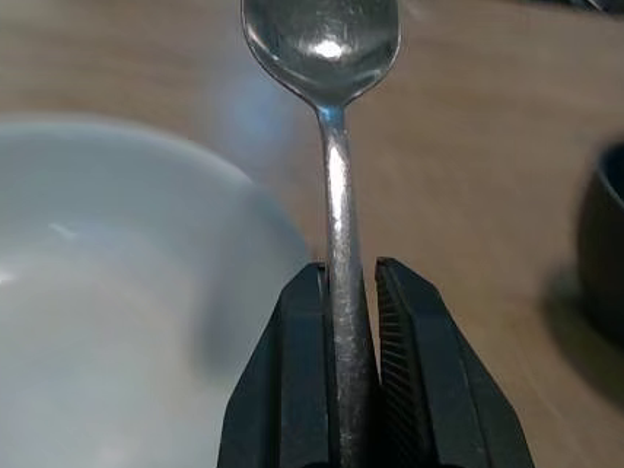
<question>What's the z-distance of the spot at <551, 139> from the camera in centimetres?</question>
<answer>about 36.8 centimeters</answer>
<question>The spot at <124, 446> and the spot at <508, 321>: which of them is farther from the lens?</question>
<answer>the spot at <508, 321></answer>
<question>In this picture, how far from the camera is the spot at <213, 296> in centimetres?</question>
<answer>about 19.4 centimeters</answer>
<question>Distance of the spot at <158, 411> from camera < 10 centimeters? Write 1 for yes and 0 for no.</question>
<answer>0</answer>
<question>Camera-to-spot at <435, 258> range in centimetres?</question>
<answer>about 25.7 centimeters</answer>
